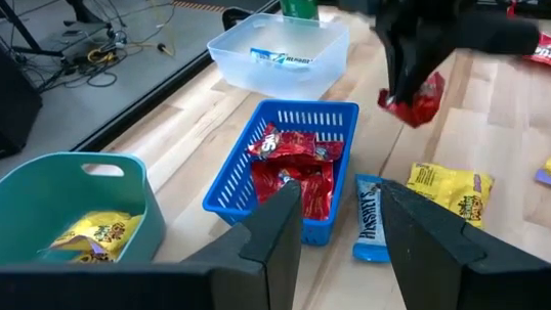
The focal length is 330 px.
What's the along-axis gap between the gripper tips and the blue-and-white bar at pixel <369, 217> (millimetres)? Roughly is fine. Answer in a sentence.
The remaining forward travel before the fingers are even with the blue-and-white bar at pixel <369, 217> is 158 mm.
